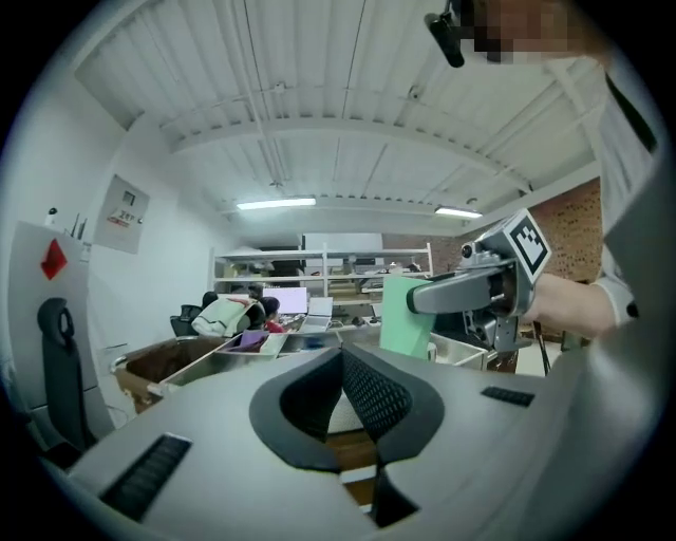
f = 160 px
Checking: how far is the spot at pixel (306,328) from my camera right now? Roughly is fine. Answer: The spot at pixel (306,328) has a depth from the camera of 1.8 meters.
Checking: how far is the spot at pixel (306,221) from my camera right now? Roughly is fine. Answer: The spot at pixel (306,221) has a depth from the camera of 3.2 meters.
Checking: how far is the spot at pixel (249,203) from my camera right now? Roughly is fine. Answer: The spot at pixel (249,203) has a depth from the camera of 2.0 meters.
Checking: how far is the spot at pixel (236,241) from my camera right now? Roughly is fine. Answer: The spot at pixel (236,241) has a depth from the camera of 3.2 meters.
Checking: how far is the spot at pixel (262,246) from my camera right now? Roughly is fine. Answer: The spot at pixel (262,246) has a depth from the camera of 4.1 meters.
